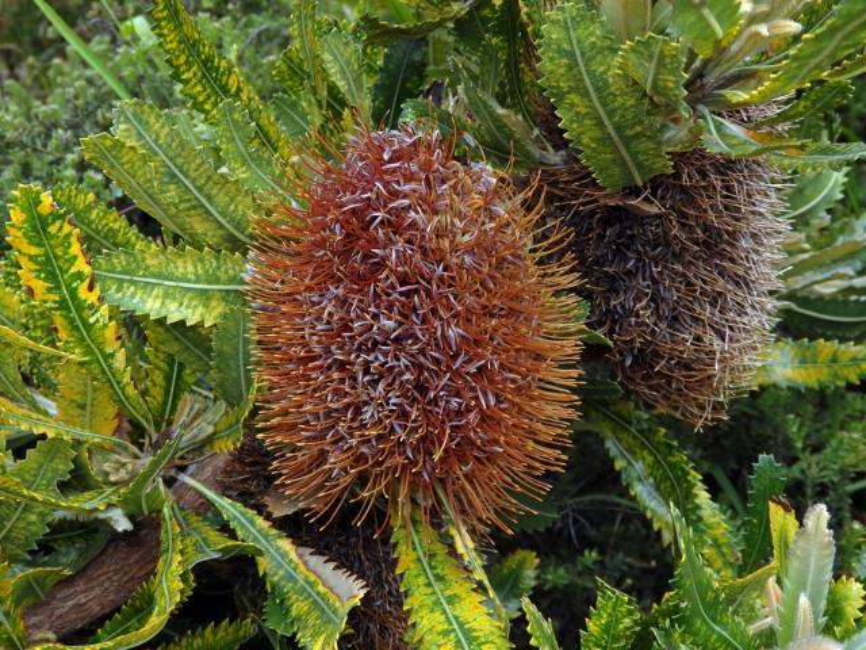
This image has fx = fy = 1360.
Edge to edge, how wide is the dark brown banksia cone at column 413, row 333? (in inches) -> Probably around 3.9 inches.
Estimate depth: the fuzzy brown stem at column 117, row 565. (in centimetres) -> It's 46.9 centimetres away.
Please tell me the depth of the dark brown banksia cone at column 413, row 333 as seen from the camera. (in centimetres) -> Close to 41.4 centimetres.
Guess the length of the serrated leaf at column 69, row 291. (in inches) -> It's 3.5 inches long.
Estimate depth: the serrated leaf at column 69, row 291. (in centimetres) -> 44.1 centimetres.
